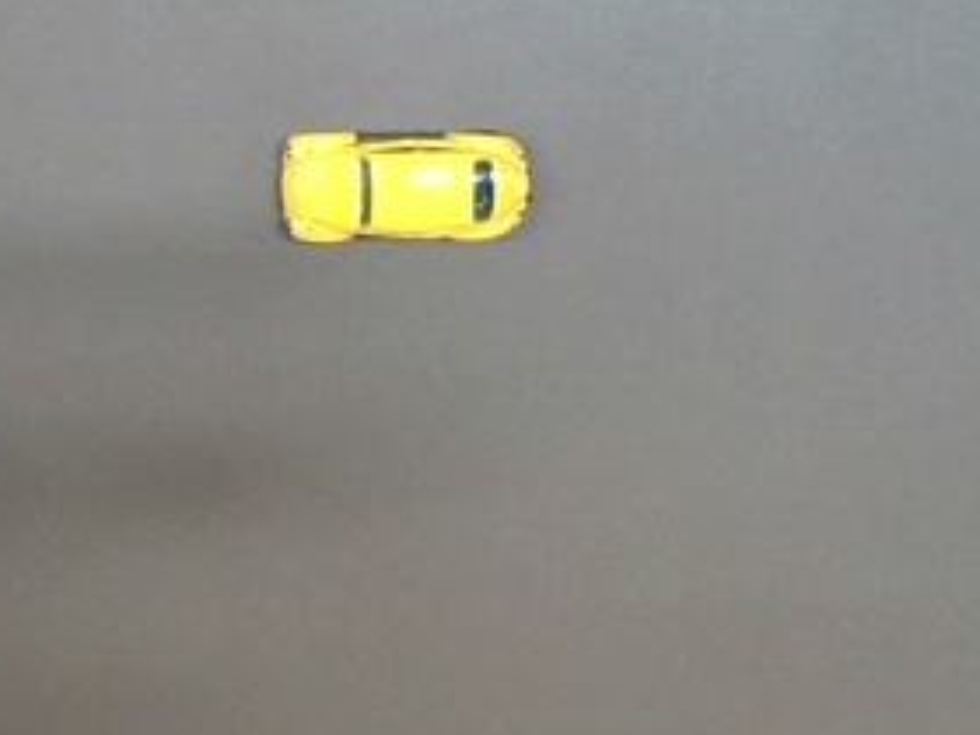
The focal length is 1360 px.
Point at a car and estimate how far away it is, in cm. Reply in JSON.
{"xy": [407, 187], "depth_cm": 55.3}
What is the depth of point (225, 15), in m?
0.585
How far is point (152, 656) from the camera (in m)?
0.643
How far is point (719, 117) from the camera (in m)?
0.584
